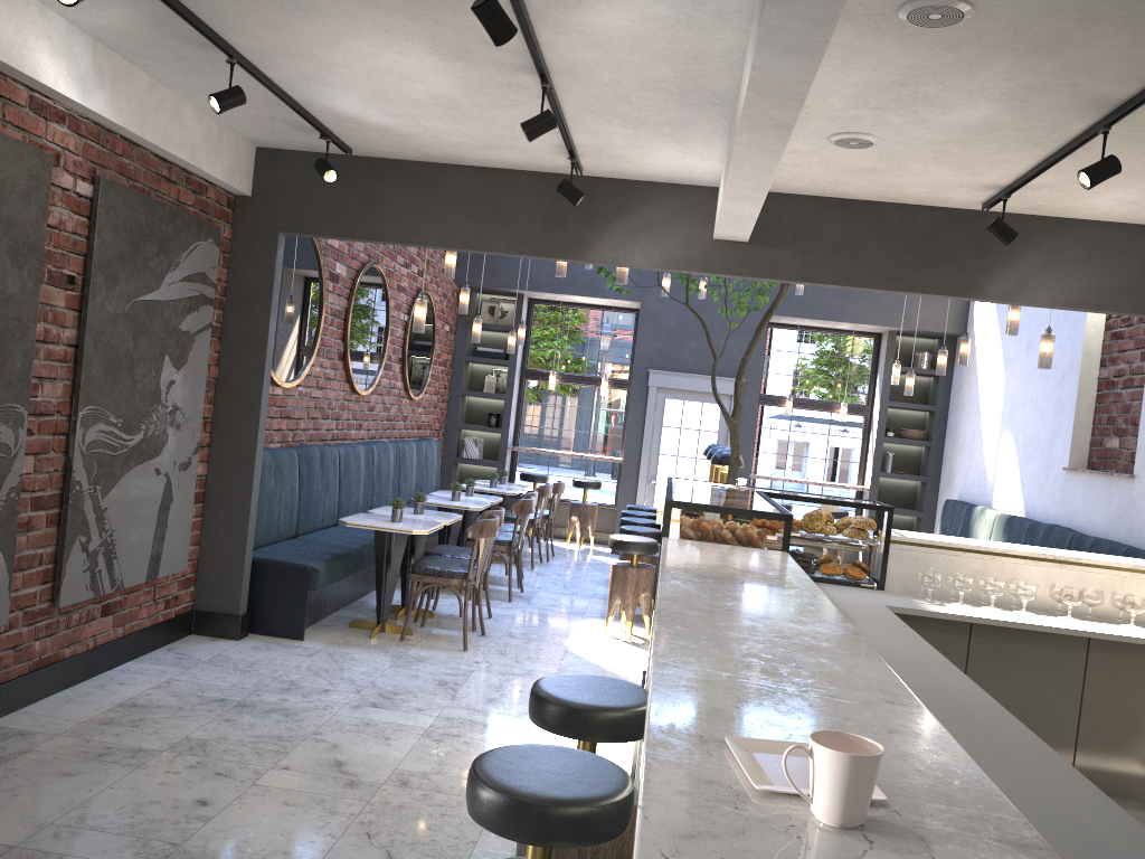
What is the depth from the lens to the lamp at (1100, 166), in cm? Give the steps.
Opposite edges: (1110, 128), (1078, 181)
Physical size across the view: about 24.3 cm
Size in pixels = sqrt((1110 - 1078)^2 + (181 - 128)^2) = 62 px
Focal length: about 990 px
Depth = focal length * physical size / size in pixels = 990 * 24.3 / 62 = 388.0 cm
